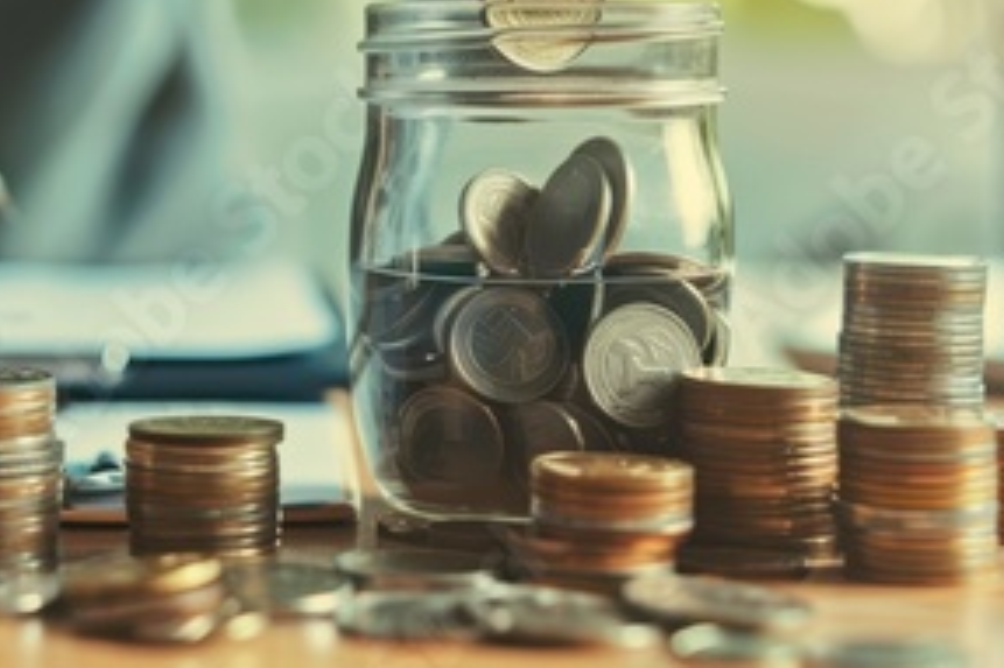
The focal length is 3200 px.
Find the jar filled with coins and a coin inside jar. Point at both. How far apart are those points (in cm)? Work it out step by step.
Jar filled with coins: at (529, 229), depth ~ 62.6 cm
Coin inside jar: at (508, 344), depth ~ 61.5 cm
Offset in the image plane ~ 2.3 cm
Depth offset = 62.6 - 61.5 = 1.1 cm
Straight-line distance = sqrt(offset in the image plane**2 + depth offset**2) = sqrt(2.3**2 + 1.1**2) = 2.5 cm
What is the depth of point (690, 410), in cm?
61.3
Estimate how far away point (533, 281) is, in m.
0.617
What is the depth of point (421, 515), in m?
0.632
